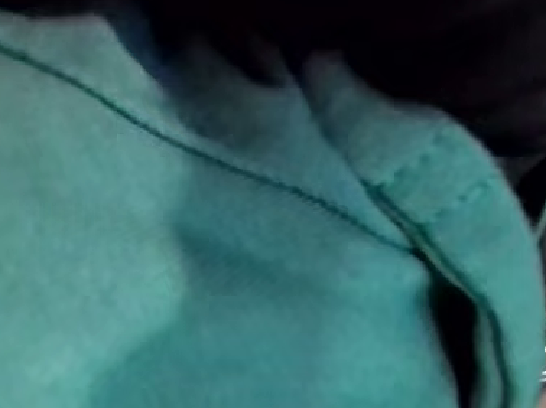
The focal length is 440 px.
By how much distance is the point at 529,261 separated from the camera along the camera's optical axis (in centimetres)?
6.5

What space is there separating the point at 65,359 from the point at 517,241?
0.198ft

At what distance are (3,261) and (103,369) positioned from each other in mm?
17

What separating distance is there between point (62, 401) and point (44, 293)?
0.041 feet

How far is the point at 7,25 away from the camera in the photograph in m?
0.049

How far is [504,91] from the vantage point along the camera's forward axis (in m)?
0.068

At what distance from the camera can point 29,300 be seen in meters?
0.047

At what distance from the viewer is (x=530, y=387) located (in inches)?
2.70

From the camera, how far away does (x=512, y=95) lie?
0.239 ft

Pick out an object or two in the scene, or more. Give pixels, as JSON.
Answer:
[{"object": "teal garment", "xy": [110, 312]}]

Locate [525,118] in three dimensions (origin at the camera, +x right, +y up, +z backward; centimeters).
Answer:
(3.8, 1.3, -7.0)

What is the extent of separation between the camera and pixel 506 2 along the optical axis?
69 mm

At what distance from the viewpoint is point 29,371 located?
1.81 inches

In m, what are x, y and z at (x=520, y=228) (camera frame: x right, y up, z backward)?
(0.033, -0.003, -0.063)
